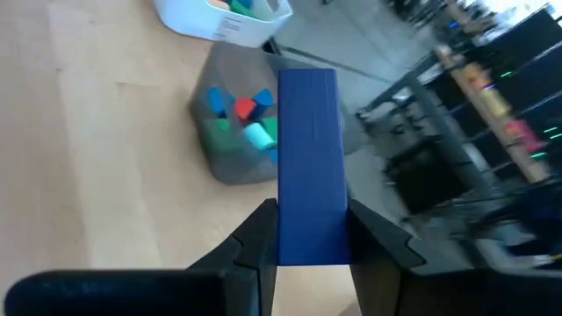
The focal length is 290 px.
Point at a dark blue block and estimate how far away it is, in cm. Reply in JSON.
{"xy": [313, 196], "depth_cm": 9.9}
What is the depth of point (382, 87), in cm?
339.5
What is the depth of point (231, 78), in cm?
35.0
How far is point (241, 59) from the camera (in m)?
0.326
